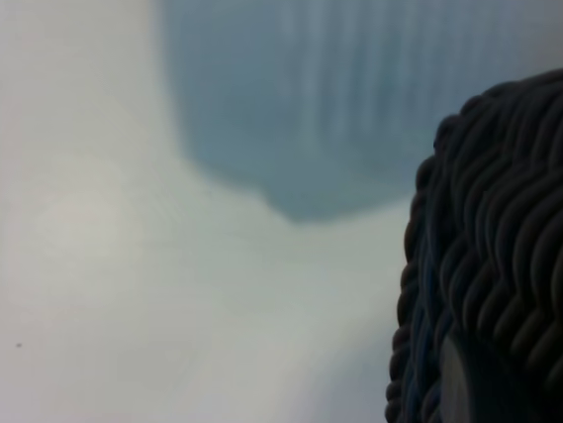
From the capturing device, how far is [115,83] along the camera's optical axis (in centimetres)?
17.5

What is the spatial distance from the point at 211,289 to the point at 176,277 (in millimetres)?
19

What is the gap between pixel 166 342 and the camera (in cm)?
24.8

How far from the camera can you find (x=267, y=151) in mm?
213

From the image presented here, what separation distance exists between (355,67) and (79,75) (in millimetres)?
104

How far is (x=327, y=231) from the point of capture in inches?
9.72

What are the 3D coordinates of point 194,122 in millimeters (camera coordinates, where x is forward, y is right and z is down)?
(194, -33, -34)

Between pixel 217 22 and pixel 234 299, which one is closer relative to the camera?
pixel 217 22

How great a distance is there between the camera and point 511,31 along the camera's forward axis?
0.222 meters

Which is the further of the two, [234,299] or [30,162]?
[234,299]

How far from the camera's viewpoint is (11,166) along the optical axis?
0.588 ft

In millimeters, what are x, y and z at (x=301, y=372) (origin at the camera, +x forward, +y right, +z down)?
(295, 11, 91)

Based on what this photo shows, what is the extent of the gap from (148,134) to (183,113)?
1.5 cm

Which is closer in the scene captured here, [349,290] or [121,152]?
[121,152]

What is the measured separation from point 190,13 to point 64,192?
8.0 centimetres

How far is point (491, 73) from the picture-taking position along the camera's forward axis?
23.0cm

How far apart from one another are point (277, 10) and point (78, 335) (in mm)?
160

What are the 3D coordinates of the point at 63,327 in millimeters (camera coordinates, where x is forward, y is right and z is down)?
(223, -93, 50)

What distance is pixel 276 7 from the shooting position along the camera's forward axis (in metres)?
0.180

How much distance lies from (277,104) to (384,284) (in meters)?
0.128

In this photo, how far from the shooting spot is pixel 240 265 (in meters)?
0.239
